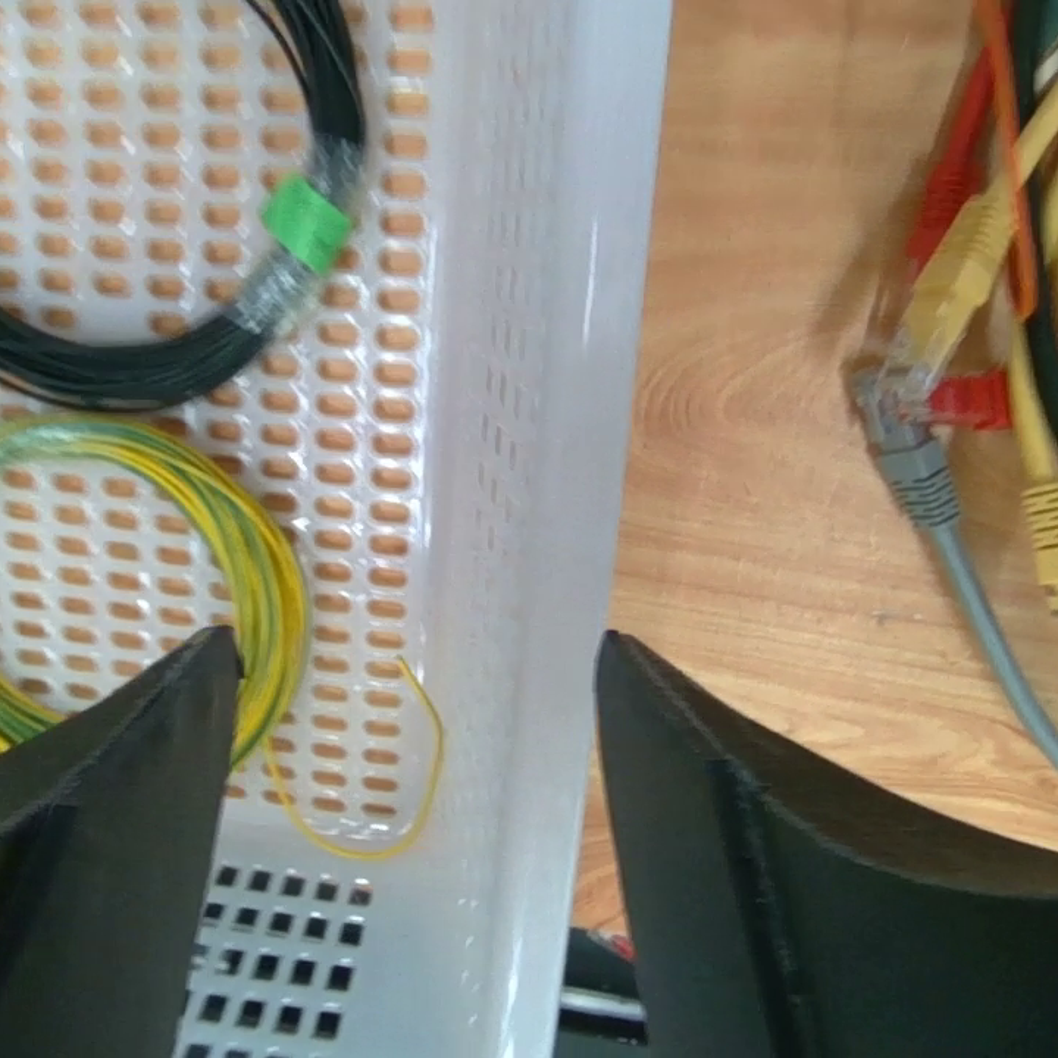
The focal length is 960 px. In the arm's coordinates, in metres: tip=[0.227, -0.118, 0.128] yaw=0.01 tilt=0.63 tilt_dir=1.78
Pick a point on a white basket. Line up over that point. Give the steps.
White basket: pixel (550, 441)
Where the gripper would land: (476, 516)
Offset right in the image ≈ 0.019 m
Offset up in the image ≈ 0.033 m
Image right, in the arm's axes = (cos(yaw), sin(yaw)) = (cos(0.01), sin(0.01)) = (1.000, 0.010)
Image up, in the arm's axes = (-sin(yaw), cos(yaw)) = (-0.010, 1.000)
Move = offset right × image right + offset up × image up = 0.019 × (1.000, 0.010) + 0.033 × (-0.010, 1.000) = (0.019, 0.033) m
New position = tip + move = (0.227, -0.118) + (0.019, 0.033) = (0.246, -0.085) m
Length of the move = √(0.019² + 0.033²) = 0.038 m
Already lined up (within 0.02 m)? 0.038 ≥ 0.02, so no
